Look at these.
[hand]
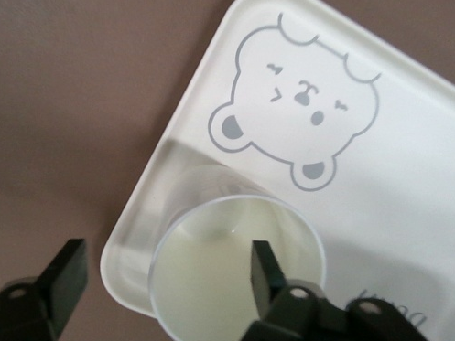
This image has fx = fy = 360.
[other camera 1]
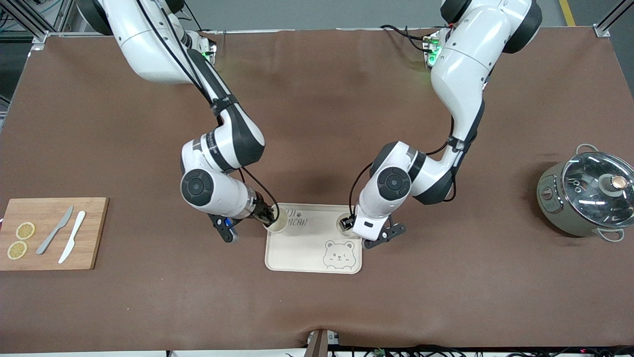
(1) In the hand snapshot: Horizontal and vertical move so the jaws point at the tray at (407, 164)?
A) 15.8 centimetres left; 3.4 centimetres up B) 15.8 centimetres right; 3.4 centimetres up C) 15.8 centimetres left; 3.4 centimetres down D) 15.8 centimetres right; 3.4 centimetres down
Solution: B
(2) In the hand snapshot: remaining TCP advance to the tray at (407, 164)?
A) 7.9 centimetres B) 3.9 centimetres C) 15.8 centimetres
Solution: A
